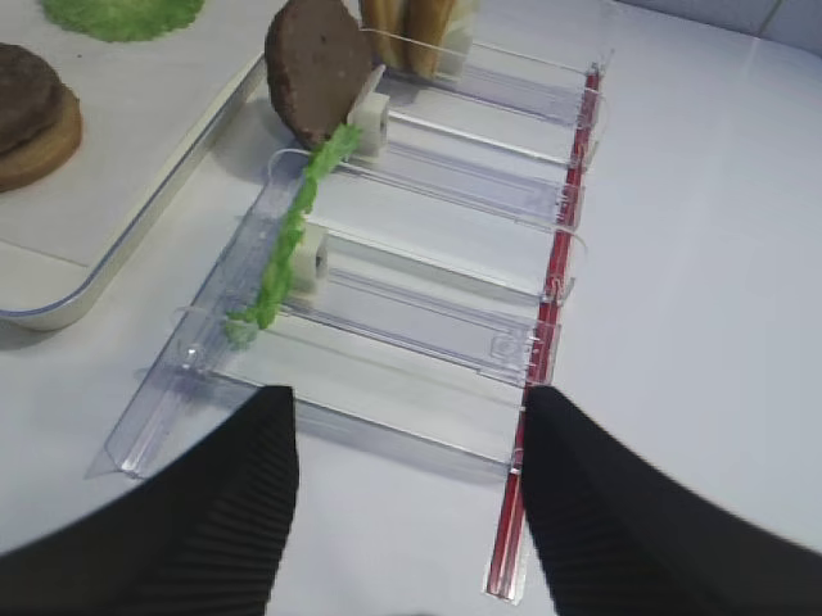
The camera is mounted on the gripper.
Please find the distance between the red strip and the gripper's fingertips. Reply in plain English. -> I estimate 7.1 inches.
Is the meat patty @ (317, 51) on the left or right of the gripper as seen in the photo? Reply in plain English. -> left
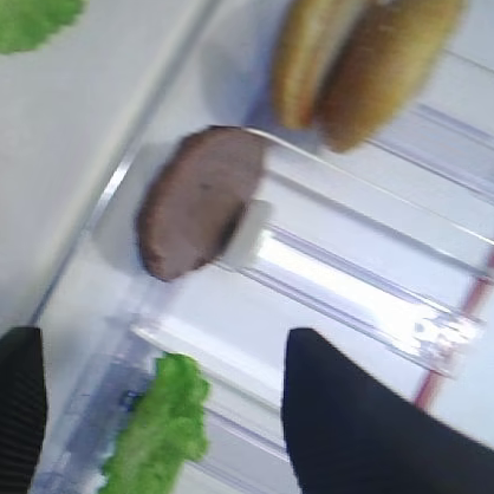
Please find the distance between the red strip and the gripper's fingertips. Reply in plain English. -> I estimate 11.3 inches.
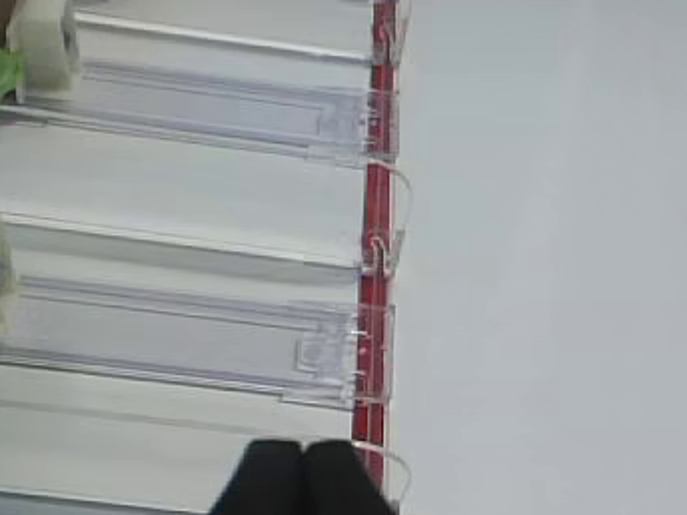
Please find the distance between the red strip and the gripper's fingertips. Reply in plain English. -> I estimate 10.2 inches.
